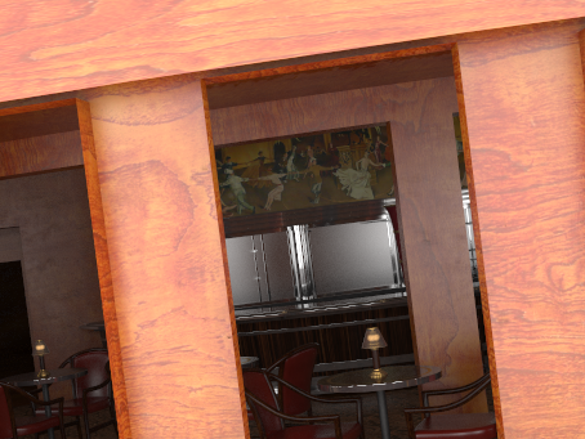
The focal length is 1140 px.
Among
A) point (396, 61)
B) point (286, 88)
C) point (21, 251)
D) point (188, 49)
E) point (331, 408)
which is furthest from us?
point (21, 251)

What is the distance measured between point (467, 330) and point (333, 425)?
3.01 ft

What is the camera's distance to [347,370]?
42.9 ft

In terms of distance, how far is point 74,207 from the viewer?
15118 mm

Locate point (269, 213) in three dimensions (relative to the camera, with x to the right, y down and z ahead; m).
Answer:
(-0.32, -0.09, 15.77)

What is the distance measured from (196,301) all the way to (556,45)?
1481 millimetres

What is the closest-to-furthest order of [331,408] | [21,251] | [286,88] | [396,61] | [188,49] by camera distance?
[188,49]
[396,61]
[286,88]
[331,408]
[21,251]

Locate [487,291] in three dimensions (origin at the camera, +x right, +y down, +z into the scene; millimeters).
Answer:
(653, 245, 3911)

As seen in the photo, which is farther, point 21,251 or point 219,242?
point 21,251

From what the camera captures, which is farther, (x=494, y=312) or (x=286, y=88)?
(x=286, y=88)

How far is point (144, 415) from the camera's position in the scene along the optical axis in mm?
3963

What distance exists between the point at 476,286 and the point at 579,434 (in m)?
9.25

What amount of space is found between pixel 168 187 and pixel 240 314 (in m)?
9.25

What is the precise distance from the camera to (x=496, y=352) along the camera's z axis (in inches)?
154

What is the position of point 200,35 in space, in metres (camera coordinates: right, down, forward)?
(-0.30, -0.60, 3.73)

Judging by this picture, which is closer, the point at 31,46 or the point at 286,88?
the point at 31,46

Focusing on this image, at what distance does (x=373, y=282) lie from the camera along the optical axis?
16.2m

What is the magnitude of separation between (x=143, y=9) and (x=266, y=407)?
2651 millimetres

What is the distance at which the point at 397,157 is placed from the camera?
6.38 metres

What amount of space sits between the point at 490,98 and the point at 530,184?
318mm

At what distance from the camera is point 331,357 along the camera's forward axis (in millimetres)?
13070

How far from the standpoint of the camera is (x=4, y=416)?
24.2ft

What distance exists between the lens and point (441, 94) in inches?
252
